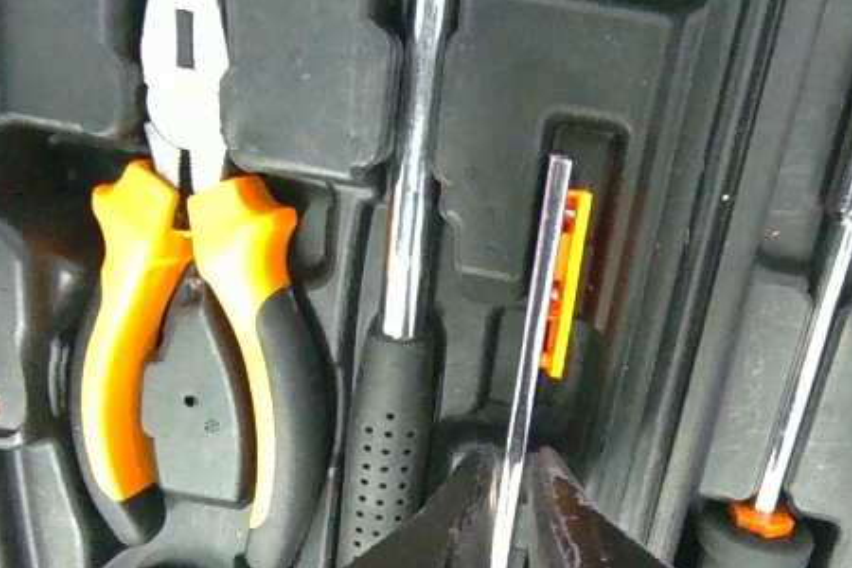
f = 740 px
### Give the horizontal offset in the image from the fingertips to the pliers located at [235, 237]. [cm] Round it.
Estimate: 5 cm to the left.

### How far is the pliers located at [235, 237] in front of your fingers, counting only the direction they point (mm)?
Still 31 mm.

